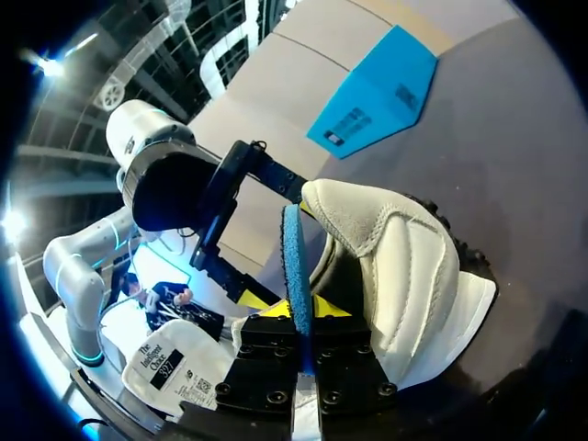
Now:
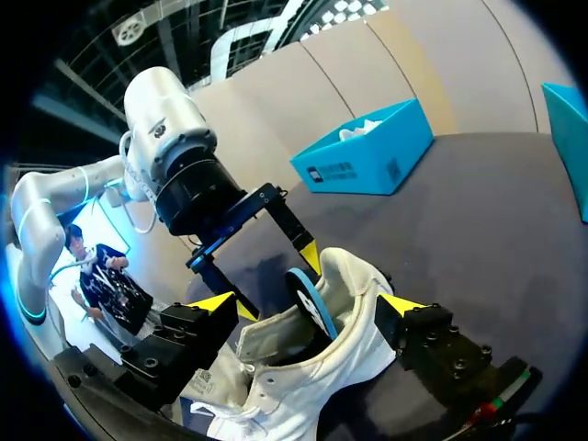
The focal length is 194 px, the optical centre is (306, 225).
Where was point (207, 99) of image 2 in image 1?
[211, 117]
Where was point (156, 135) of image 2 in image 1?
[129, 152]
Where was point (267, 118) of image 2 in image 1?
[277, 111]
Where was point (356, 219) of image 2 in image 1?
[387, 163]
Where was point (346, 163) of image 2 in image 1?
[355, 110]
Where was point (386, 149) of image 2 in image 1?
[386, 77]
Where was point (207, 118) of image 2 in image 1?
[218, 133]
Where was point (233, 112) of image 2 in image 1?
[242, 118]
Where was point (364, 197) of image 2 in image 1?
[389, 139]
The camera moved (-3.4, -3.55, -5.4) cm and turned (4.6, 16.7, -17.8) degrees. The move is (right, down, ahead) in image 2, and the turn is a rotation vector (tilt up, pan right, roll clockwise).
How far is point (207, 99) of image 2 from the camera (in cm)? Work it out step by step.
Match in image 1: (211, 117)
Lens distortion: too large to triangulate
Depth by eye ≈ 127.5 cm
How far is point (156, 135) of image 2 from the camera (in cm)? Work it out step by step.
Match in image 1: (129, 152)
Lens distortion: too large to triangulate
Depth by eye ≈ 14.0 cm
